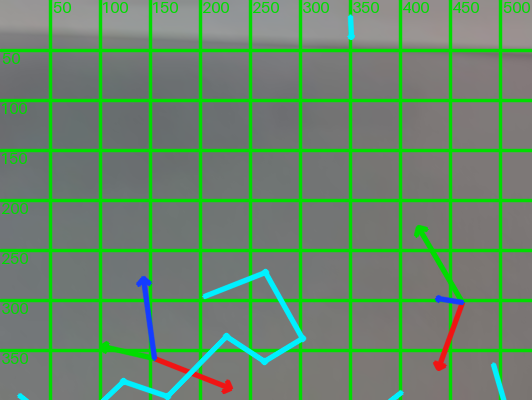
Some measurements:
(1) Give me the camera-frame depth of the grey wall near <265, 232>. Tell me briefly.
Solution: Close to 31.2 centimetres.
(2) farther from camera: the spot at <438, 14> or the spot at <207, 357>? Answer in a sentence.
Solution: I'd go with the spot at <438, 14>.
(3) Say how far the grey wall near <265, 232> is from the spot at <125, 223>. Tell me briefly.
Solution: About 9.1 centimetres apart.
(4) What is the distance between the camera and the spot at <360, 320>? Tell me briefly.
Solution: Close to 27.9 centimetres.
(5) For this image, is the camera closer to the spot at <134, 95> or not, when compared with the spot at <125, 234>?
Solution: no
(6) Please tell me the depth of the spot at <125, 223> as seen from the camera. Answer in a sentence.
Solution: It's 32.5 centimetres away.
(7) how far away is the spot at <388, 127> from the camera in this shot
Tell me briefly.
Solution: 34.5 centimetres, roughly.
